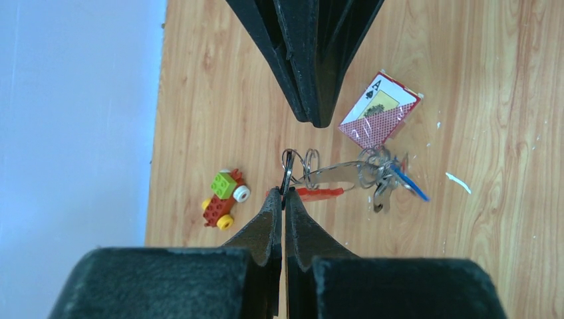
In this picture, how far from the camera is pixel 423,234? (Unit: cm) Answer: About 34.7 centimeters.
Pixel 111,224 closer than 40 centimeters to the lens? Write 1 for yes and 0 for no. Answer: 0
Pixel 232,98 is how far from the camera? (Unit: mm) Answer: That's 522 millimeters.
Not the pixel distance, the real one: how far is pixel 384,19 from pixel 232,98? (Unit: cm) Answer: I get 27.9 centimeters.
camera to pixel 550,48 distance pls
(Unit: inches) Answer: Roughly 11.5 inches from the viewpoint.
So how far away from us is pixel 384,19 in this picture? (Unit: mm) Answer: Roughly 383 millimeters.
